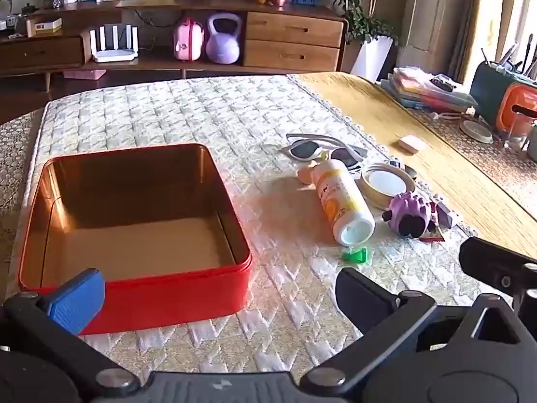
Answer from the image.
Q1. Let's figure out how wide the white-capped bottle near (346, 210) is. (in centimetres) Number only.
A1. 4.4

